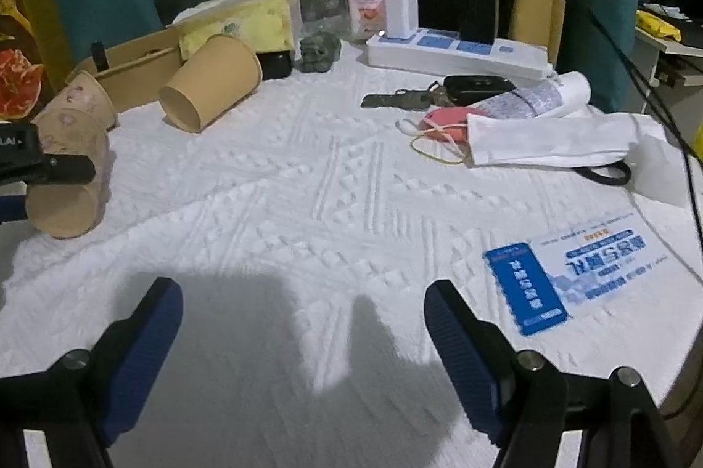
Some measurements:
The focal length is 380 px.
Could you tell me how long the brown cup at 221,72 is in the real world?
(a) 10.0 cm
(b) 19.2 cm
(a)

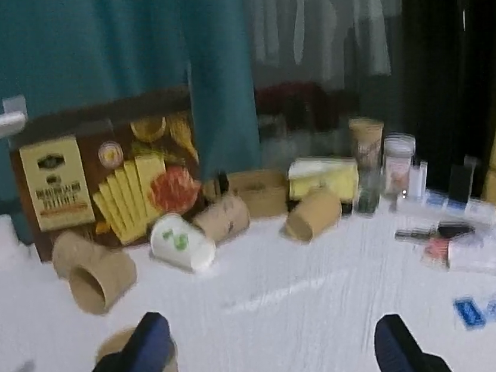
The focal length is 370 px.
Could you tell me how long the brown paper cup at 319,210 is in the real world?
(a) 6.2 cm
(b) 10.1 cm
(b)

